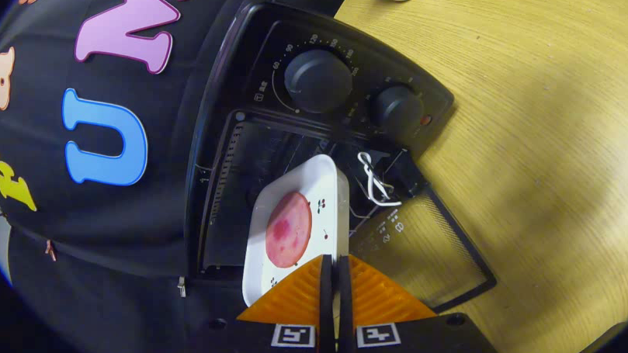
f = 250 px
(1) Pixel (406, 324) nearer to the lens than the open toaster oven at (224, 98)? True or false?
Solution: true
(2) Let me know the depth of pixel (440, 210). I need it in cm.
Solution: 19.7 cm
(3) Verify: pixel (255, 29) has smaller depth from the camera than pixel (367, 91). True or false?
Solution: true
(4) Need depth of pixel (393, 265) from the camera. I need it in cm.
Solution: 23.7 cm
